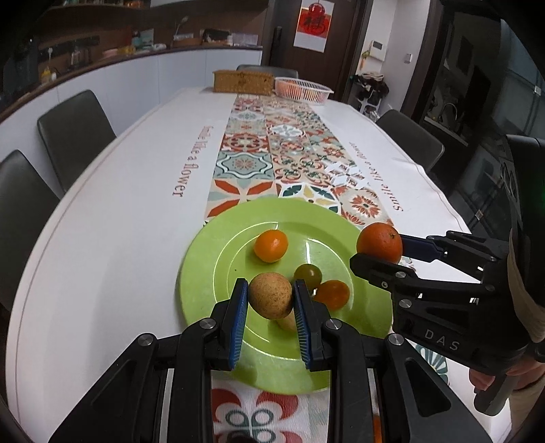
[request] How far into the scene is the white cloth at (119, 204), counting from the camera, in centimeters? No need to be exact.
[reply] ~25 centimeters.
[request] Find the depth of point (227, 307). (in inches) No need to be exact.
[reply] ~4 inches.
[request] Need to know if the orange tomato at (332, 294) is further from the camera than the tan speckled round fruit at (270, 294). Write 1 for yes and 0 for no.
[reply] 1
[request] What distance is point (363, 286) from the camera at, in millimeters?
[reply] ~207 millimeters.
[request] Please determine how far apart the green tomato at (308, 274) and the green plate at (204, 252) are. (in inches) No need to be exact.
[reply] ~4 inches.
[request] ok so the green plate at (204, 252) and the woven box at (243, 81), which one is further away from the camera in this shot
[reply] The woven box.
